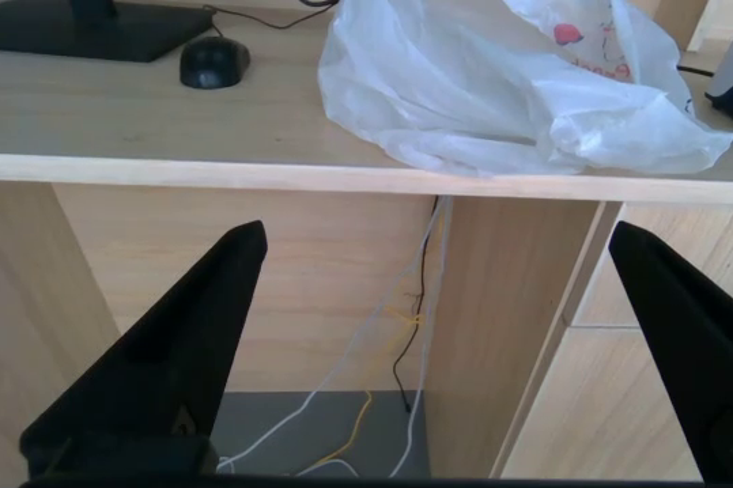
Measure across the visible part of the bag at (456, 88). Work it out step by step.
Real span ≈ 28.2 cm
Edges: (320, 88), (687, 88)
Apparent span = 687 - 320 = 367 px
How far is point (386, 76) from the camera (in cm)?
30.3
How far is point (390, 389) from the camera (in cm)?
120.0
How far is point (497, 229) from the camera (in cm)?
60.3
